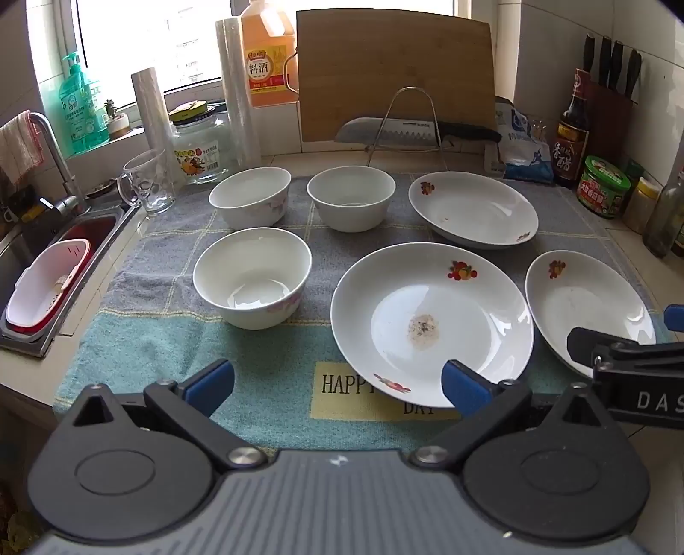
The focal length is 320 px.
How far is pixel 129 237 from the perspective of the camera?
437 mm

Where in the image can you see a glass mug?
[148, 182]

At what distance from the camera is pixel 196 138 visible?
476 mm

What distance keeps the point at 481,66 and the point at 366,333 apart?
1.723 ft

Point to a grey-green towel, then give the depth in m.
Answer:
(274, 367), 0.269 m

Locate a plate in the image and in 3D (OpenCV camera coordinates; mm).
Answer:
(473, 208), at (193, -113, 421)

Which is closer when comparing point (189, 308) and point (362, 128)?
point (189, 308)

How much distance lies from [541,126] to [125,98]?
0.983m

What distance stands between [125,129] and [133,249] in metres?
0.419

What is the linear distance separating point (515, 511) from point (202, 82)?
2.764ft

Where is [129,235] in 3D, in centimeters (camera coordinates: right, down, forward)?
(-34.7, -8.5, 44.1)

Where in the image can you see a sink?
(20,250)

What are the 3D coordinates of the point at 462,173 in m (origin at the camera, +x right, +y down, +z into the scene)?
(0.192, -0.175, 0.445)

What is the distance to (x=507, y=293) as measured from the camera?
28.0cm

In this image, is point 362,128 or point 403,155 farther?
point 403,155

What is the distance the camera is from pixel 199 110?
1.488 feet

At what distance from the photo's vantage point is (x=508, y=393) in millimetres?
80

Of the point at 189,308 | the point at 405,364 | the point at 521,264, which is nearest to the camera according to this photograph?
the point at 405,364

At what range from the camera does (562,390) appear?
0.745 feet

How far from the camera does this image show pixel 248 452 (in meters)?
0.061

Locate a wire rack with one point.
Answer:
(408, 88)

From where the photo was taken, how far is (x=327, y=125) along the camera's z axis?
49.0 cm
